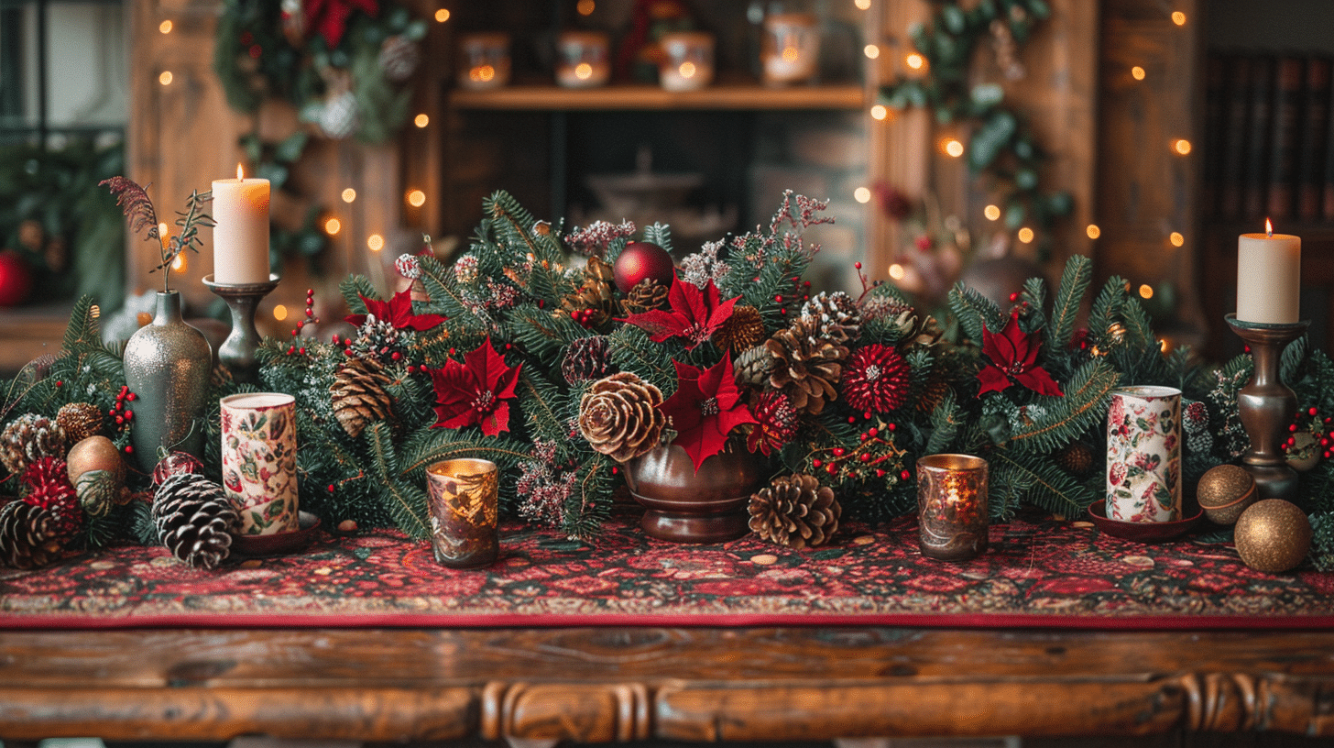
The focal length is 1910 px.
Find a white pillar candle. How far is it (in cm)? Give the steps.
Pixel: (240, 230)
Edges: (239, 283), (240, 169)
Span in pixels = √((240 - 239)² + (283 - 169)²) = 114 px
Real span ≈ 10.3 cm
Distance = focal length × real span / span in pixels = 1910 × 10.3 / 114 = 172.6 cm
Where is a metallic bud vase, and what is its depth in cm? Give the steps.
Pixel: (167, 383)
Edges: (151, 469), (169, 291)
Span in pixels = √((169 - 151)² + (469 - 291)²) = 179 px
Real span ≈ 15.6 cm
Distance = focal length × real span / span in pixels = 1910 × 15.6 / 179 = 166.5 cm
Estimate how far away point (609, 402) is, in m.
1.58
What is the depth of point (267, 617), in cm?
148.8
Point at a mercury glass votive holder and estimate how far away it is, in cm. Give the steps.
Pixel: (951, 506)
Edges: (950, 455), (953, 560)
Span in pixels = √((953 - 950)² + (560 - 455)²) = 105 px
Real span ≈ 8.8 cm
Distance = focal length × real span / span in pixels = 1910 × 8.8 / 105 = 160.1 cm
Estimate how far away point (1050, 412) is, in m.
1.69
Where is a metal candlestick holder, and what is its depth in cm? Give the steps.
Pixel: (1267, 405)
Edges: (1263, 322), (1272, 497)
Span in pixels = √((1272 - 1263)² + (497 - 322)²) = 175 px
Real span ≈ 15.1 cm
Distance = focal length × real span / span in pixels = 1910 × 15.1 / 175 = 164.8 cm
